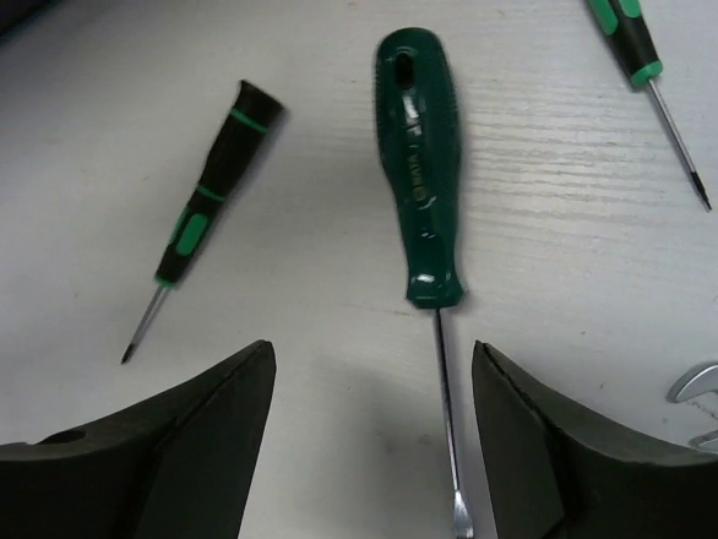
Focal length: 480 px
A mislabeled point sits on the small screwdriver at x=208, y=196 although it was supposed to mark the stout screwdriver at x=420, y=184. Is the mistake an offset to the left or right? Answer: Left.
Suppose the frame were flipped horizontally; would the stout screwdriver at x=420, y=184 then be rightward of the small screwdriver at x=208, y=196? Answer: No.
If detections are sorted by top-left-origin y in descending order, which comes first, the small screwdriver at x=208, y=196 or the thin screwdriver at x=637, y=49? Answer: The small screwdriver.
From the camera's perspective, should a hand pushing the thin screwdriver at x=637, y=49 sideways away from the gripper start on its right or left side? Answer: Left.
